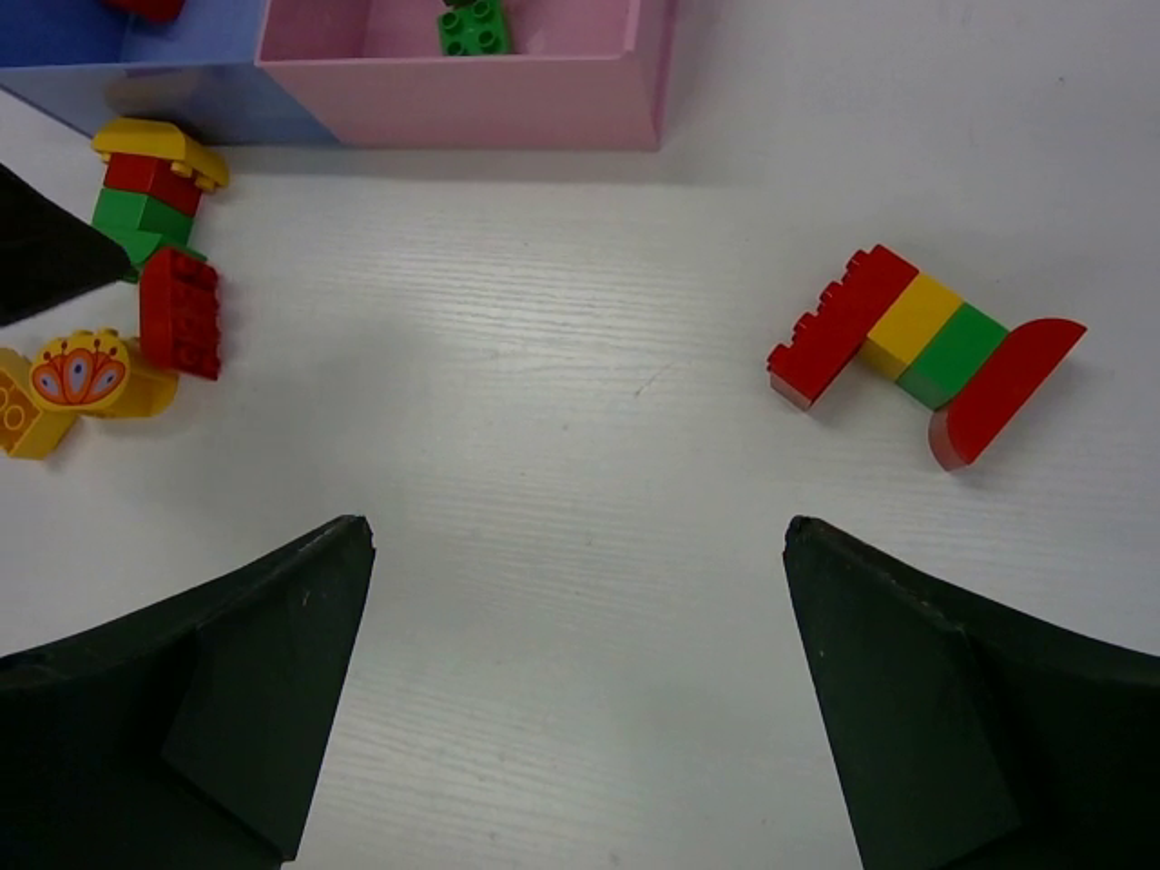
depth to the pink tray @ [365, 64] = 28.9 cm.
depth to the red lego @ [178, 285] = 35.1 cm.
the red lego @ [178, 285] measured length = 6.0 cm.
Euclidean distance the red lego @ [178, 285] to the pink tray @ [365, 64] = 14.9 cm.
